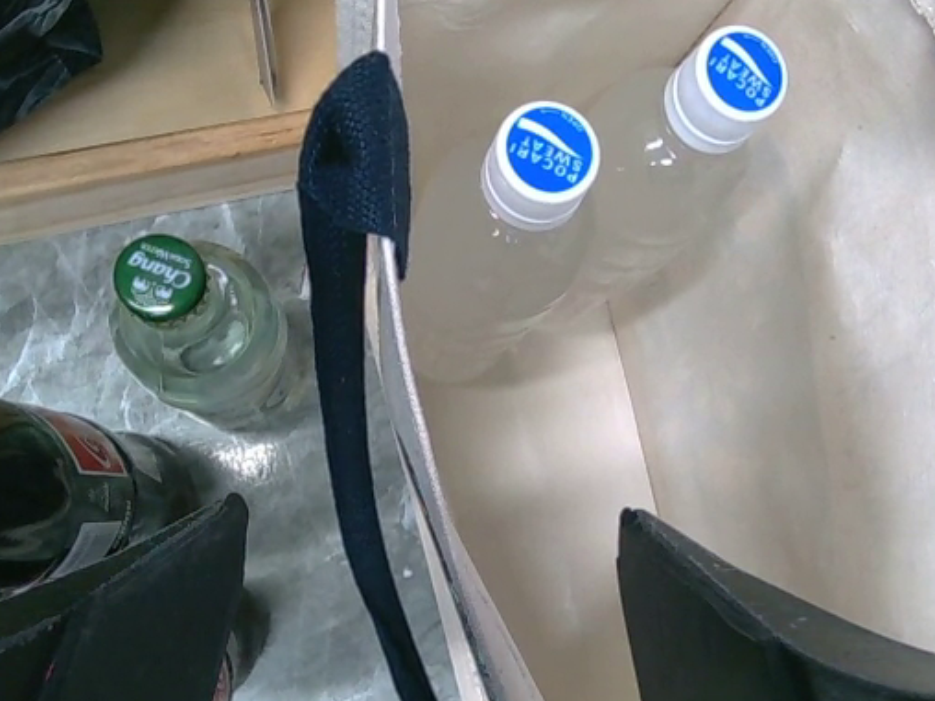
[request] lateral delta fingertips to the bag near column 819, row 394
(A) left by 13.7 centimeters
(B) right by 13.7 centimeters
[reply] B
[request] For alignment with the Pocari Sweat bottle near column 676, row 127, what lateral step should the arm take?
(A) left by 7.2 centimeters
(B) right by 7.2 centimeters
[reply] B
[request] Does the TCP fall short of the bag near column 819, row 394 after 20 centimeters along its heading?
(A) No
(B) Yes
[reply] A
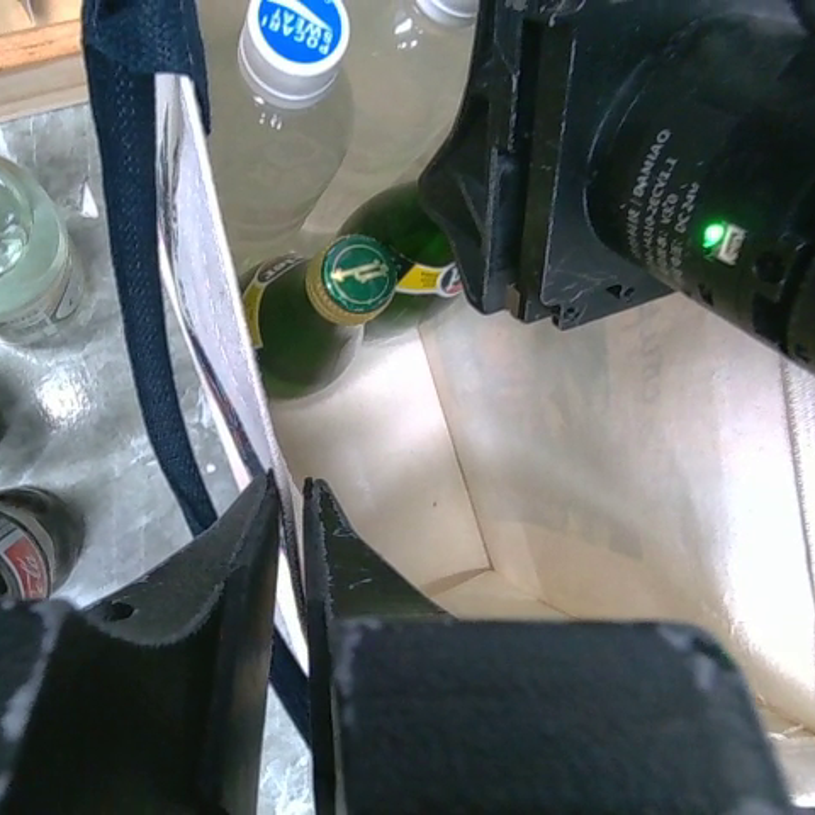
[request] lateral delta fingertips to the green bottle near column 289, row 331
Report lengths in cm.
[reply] Left by 0.7 centimeters
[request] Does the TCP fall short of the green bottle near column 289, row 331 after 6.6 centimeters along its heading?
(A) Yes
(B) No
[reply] A
